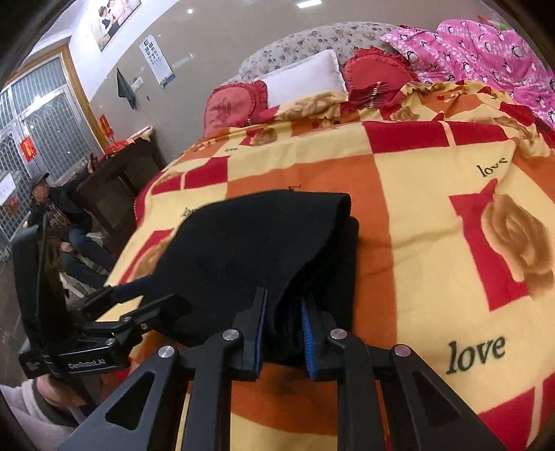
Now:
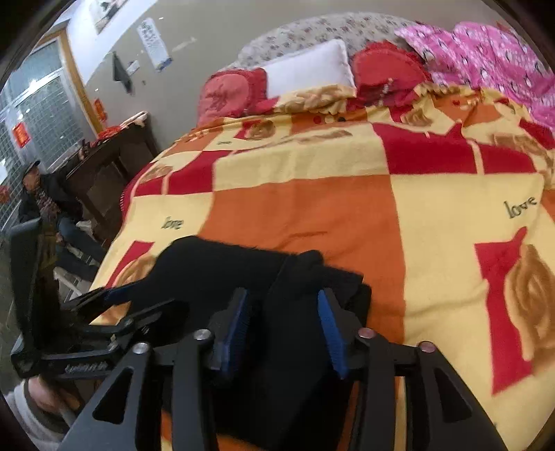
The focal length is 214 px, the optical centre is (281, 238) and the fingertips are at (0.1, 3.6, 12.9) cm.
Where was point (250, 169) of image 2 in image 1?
[259, 160]
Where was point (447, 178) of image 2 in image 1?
[423, 152]
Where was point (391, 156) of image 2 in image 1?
[373, 140]
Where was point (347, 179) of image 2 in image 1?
[338, 160]
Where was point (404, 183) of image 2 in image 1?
[386, 158]
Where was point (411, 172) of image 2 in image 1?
[391, 150]
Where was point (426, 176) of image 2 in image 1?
[404, 152]
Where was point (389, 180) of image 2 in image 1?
[373, 158]
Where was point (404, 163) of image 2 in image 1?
[384, 144]
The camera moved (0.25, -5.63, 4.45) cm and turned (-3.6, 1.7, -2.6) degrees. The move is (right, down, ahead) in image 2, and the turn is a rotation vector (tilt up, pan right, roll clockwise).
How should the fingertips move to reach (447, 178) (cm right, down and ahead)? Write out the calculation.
In image 1: (423, 152)
Lens distortion: too large to triangulate
Depth by eye ≈ 18.7 cm
Right of the camera ≈ 19.5 cm
Down from the camera ≈ -7.0 cm
From the fingertips = (right, down, depth) - fingertips = (19.5, -7.0, 18.7) - (0.1, 3.6, 12.9) = (19.4, -10.6, 5.8) cm
Between the fingers? no
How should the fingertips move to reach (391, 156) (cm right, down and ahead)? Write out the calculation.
In image 1: (373, 140)
Lens distortion: too large to triangulate
Depth by eye ≈ 21.3 cm
Right of the camera ≈ 12.9 cm
Down from the camera ≈ -9.5 cm
From the fingertips = (right, down, depth) - fingertips = (12.9, -9.5, 21.3) - (0.1, 3.6, 12.9) = (12.8, -13.1, 8.4) cm
Between the fingers? no
